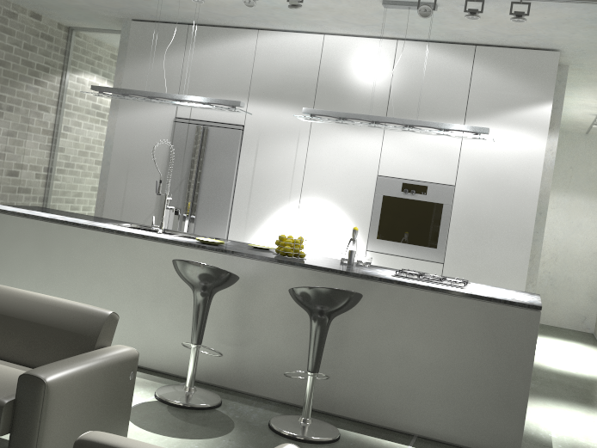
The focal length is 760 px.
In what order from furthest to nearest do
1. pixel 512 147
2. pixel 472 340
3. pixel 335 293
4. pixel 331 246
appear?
pixel 331 246
pixel 512 147
pixel 472 340
pixel 335 293

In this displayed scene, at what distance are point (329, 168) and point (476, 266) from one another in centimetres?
159

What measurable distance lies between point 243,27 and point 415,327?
12.5 feet

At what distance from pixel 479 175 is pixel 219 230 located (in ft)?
8.19

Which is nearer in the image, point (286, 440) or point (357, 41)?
point (286, 440)

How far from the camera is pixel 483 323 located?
4942mm

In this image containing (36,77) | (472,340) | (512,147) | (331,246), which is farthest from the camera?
(36,77)

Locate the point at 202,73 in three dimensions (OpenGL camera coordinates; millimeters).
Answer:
(-962, 1511, -7557)

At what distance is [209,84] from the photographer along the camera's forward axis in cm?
753

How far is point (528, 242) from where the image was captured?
21.9 ft

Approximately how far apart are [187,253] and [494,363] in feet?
7.27

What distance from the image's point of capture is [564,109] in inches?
389

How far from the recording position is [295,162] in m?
7.28

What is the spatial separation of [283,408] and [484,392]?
1314 millimetres

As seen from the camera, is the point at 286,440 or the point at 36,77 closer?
the point at 286,440

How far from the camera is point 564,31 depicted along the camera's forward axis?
6.00 meters

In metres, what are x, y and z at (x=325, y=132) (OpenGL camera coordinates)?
(0.25, 0.86, -7.19)

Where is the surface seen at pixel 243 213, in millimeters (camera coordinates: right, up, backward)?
(-542, 101, -7429)

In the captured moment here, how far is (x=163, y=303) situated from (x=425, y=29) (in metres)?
3.21

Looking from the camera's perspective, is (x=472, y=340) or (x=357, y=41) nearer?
(x=472, y=340)

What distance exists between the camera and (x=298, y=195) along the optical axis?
7.27m

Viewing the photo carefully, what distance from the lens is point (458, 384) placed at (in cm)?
498

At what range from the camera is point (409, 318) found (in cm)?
507
